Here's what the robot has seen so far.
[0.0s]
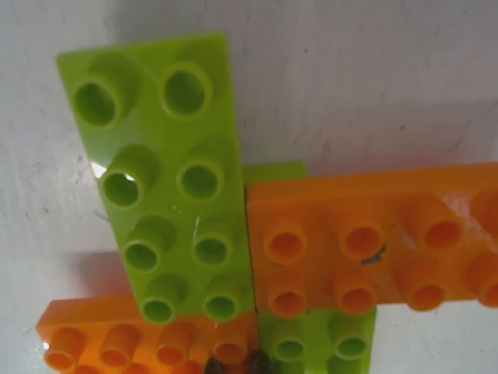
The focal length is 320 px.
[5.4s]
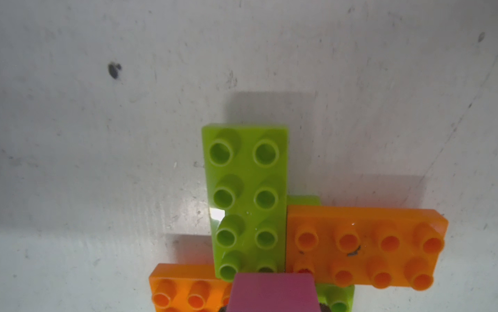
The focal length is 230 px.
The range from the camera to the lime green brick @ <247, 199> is 9.3 cm.
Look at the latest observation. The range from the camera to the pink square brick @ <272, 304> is 7.7 cm.
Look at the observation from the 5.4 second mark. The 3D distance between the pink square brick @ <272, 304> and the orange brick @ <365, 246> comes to 4.8 cm.
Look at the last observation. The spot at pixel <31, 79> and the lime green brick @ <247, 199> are 10.5 cm apart.
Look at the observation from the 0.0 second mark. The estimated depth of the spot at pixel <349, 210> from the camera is 7.6 cm.
